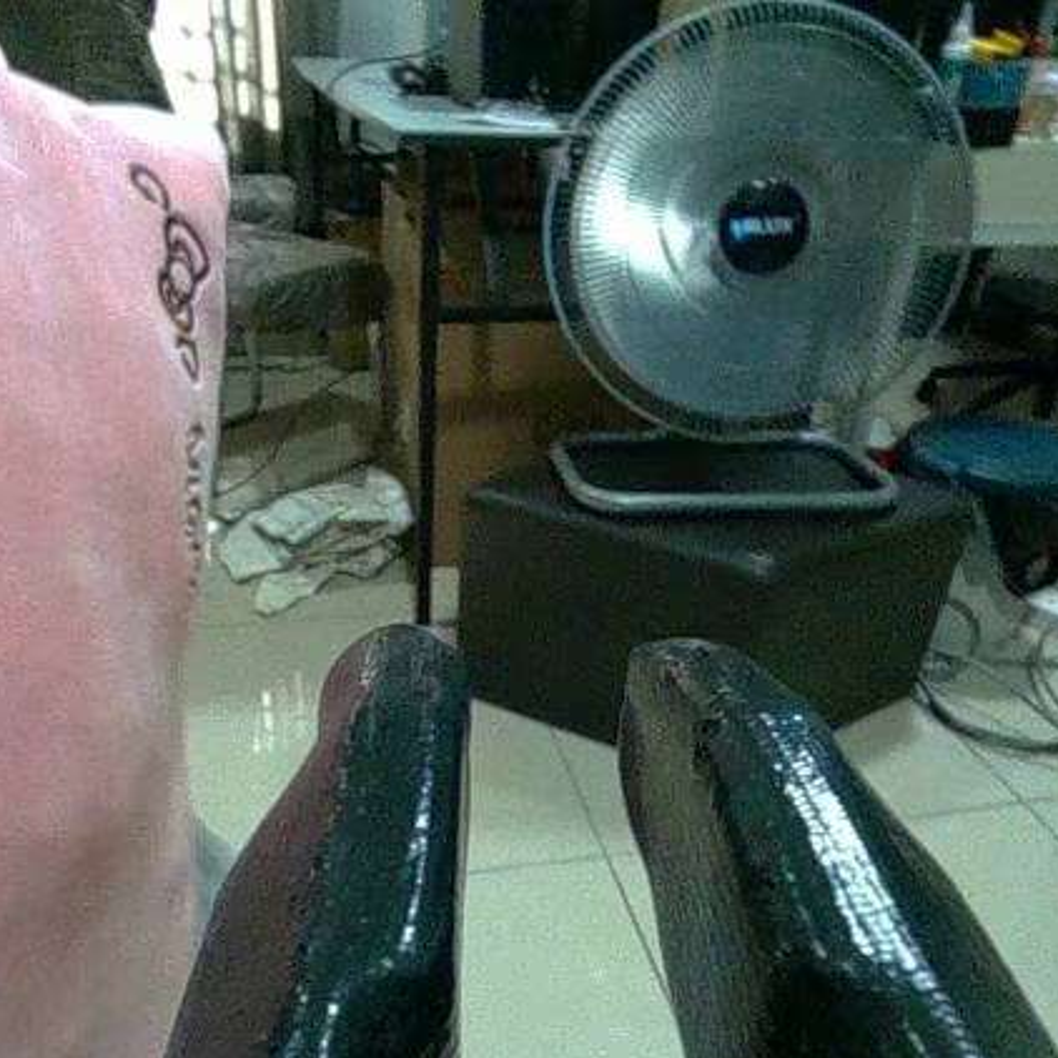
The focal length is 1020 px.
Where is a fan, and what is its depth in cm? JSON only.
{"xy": [755, 236], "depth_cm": 98.2}
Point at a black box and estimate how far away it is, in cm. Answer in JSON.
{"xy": [755, 600], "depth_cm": 101.8}
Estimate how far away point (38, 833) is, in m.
0.223
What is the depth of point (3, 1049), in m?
0.225
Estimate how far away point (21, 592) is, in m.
0.215
